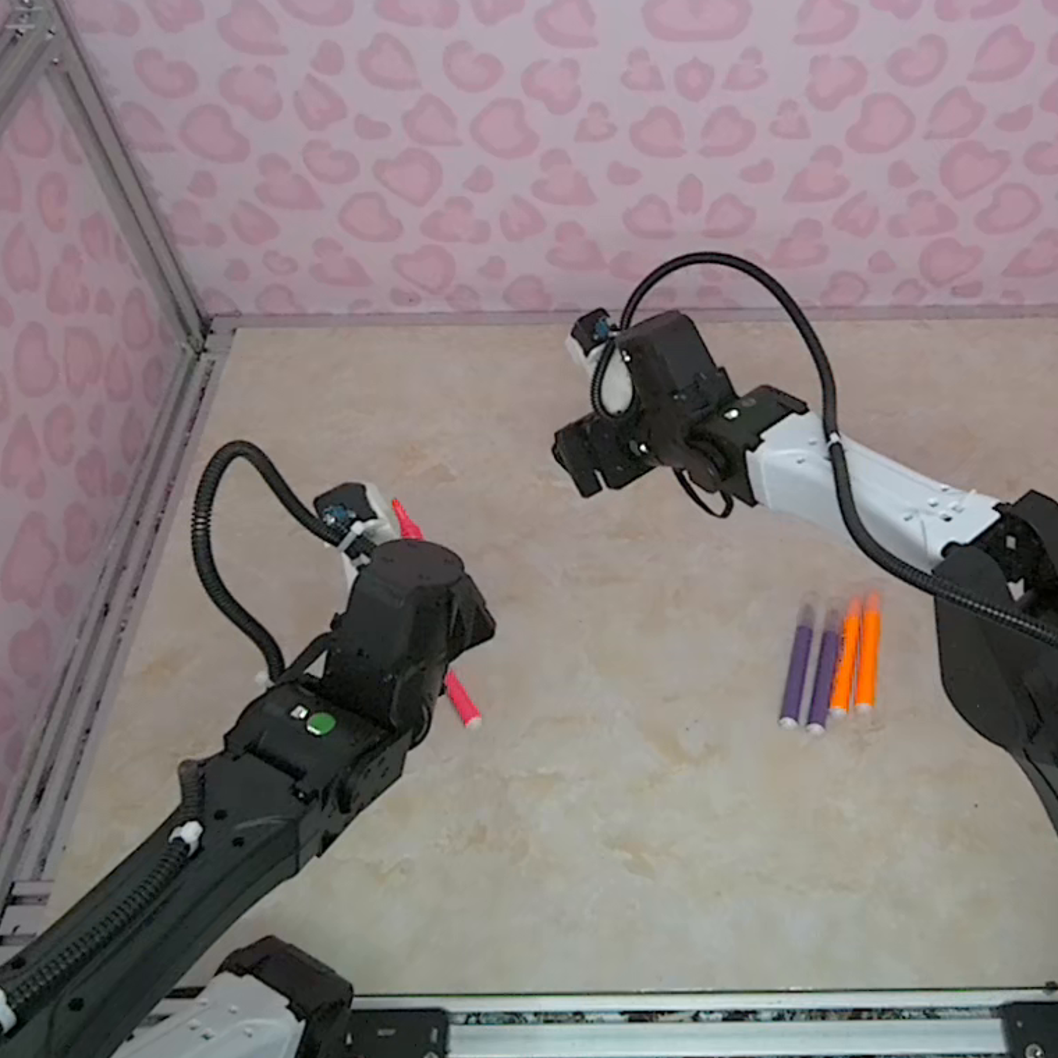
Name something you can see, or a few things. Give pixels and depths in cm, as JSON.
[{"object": "diagonal aluminium frame bar", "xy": [4, 78], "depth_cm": 87.1}]
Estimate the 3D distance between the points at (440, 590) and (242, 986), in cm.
27.9
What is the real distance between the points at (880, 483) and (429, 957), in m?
0.51
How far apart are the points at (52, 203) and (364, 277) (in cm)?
33.1
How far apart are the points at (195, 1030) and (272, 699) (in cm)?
19.0
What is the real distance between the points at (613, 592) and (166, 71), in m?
0.67
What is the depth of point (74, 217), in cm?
103.5
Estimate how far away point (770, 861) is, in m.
0.85
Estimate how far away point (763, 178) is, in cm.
112.3
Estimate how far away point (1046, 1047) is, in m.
0.75
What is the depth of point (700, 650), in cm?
96.6
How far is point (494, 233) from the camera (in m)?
1.17
